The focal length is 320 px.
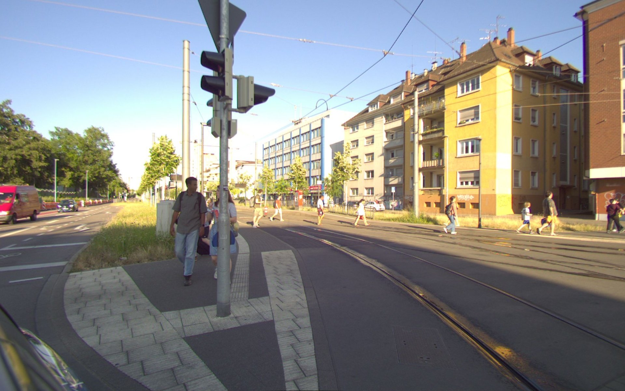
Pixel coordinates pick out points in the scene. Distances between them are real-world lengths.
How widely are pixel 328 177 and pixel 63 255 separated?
47516 millimetres

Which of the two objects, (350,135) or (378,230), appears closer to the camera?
(378,230)

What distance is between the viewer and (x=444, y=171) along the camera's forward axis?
40432mm

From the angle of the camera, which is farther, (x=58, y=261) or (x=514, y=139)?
(x=514, y=139)

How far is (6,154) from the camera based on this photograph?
216 feet

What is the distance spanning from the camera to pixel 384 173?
5063cm

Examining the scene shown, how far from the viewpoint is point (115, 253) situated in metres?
7.98

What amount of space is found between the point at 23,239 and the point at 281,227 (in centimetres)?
1025

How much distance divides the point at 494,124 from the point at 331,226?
24.8 meters

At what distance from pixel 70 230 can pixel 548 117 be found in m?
44.4

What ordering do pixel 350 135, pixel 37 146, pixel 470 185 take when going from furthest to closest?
pixel 37 146
pixel 350 135
pixel 470 185

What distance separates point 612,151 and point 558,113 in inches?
577

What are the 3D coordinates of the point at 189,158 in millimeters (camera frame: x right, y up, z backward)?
(-5308, 1580, -14557)

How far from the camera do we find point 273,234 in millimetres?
12976

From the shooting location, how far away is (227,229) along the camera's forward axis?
5518 millimetres

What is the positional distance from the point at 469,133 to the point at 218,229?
35406 millimetres

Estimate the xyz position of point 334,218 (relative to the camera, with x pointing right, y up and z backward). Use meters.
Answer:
(1.91, -1.66, -23.47)

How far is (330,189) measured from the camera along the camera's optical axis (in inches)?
2163

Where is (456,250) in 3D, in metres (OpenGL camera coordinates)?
(4.18, -1.51, -9.12)

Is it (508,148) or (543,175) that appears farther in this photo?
(543,175)

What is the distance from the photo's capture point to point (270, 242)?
1022 centimetres

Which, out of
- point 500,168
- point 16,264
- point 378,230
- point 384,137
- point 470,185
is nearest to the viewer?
point 16,264

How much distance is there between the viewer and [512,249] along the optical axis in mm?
9113
